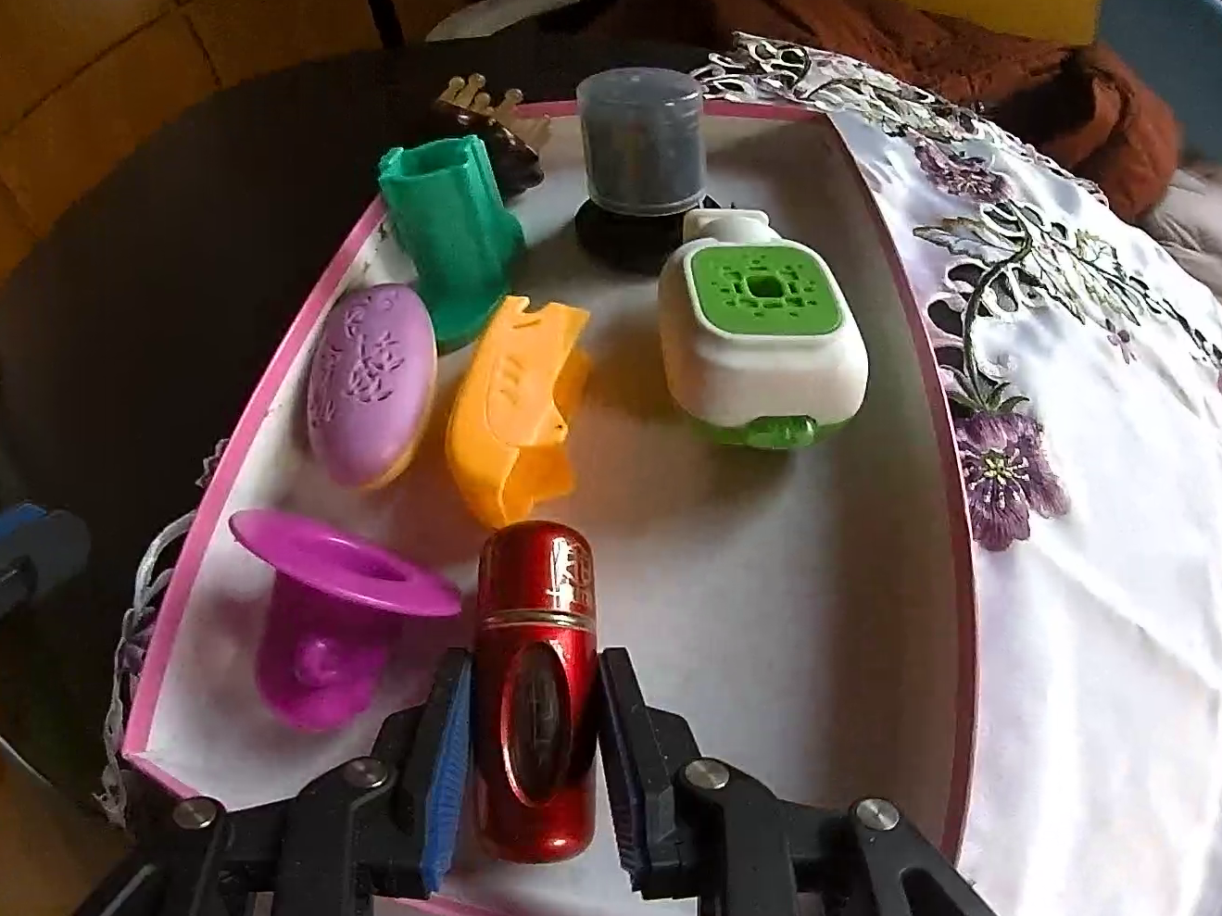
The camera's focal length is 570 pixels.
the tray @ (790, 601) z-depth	12.7 cm.
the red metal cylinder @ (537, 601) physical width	2.3 cm.
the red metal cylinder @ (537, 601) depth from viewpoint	11.0 cm.
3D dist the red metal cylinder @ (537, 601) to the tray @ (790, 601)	6.4 cm.
